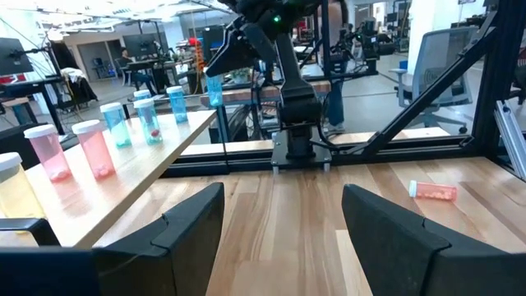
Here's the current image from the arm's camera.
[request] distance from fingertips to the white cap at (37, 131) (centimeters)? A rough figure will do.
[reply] 31
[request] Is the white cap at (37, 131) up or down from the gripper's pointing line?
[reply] down
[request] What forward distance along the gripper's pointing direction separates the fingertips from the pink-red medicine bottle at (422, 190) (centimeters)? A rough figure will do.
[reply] 29
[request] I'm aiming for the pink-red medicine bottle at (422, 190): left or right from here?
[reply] right
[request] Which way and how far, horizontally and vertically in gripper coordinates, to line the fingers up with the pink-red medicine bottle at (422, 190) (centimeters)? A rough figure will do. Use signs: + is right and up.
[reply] 25, -15
